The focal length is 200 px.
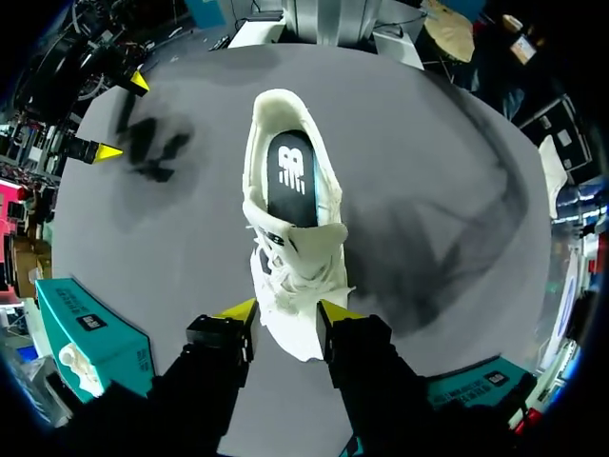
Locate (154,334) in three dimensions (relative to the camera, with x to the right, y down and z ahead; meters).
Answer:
(-0.249, 0.187, 0.249)

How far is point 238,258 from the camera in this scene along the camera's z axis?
0.256m

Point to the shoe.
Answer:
(286, 276)

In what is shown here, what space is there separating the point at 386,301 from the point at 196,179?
0.324m

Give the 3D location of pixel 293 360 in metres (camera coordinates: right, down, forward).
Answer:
(-0.005, 0.185, 0.238)

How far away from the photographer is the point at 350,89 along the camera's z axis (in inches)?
10.78

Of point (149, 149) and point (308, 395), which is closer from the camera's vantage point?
point (308, 395)

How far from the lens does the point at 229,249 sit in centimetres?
25.8

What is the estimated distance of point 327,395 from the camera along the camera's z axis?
0.228 m

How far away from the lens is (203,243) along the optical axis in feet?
0.856

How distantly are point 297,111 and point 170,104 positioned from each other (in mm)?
320

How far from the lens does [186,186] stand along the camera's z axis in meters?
0.271

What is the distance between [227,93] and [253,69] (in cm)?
7.5

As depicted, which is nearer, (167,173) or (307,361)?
(307,361)

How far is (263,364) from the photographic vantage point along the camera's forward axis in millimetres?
239

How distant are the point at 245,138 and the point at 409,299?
0.334 m

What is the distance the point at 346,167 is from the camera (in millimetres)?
262
